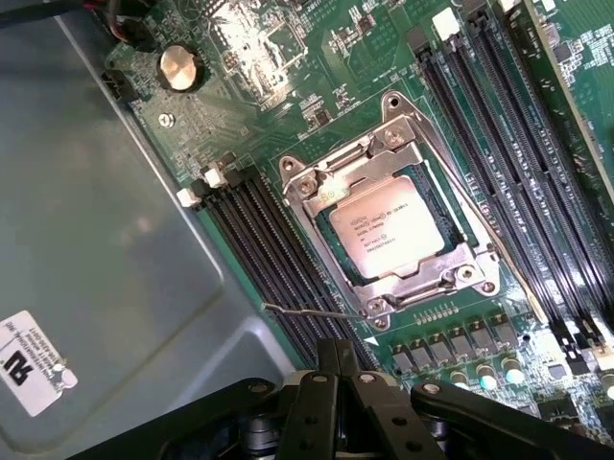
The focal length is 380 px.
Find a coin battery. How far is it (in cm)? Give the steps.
Location: (178, 68)
Endpoints: (167, 47), (191, 86)
Size in pixels = √((191 − 167)² + (86 − 47)²) = 46 px
Physical size ≈ 2.1 cm
Distance = focal length × physical size / size in pixels = 380 × 2.1 / 46 = 17.3 cm
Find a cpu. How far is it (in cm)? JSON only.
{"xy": [389, 227], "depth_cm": 17.1}
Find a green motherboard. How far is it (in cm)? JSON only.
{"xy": [287, 57], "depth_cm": 16.7}
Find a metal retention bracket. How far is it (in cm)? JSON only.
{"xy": [316, 182], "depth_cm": 17.7}
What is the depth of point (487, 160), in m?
0.154
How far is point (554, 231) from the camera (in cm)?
15.5
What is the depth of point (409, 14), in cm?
14.7
